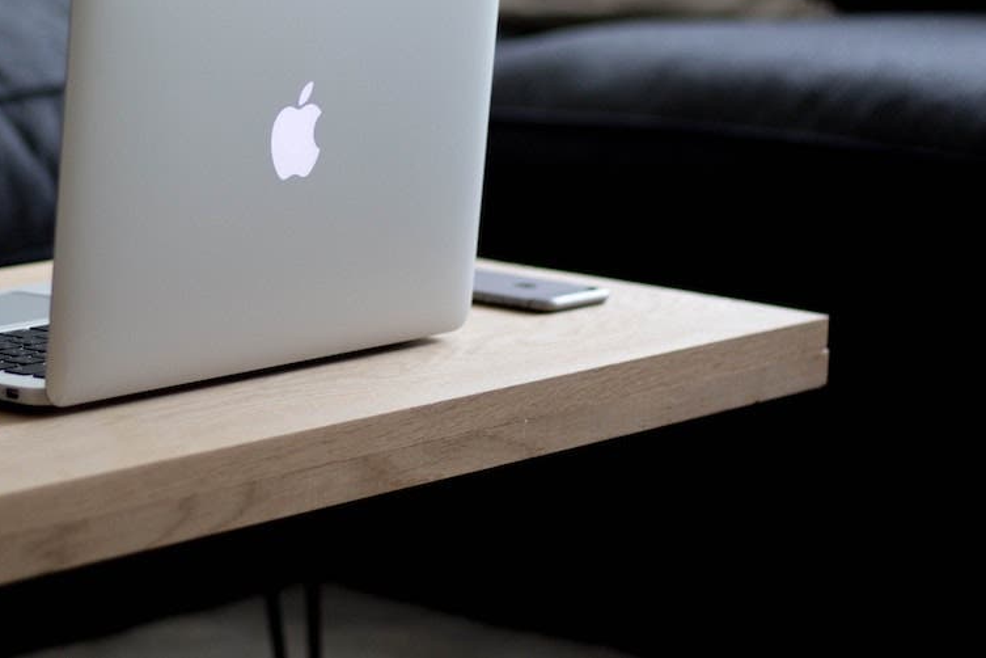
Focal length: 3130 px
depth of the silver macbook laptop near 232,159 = 138.0 cm
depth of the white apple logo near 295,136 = 141.0 cm
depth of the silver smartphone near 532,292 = 164.8 cm
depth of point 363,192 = 145.6 cm
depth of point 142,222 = 135.1 cm
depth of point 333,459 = 136.0 cm
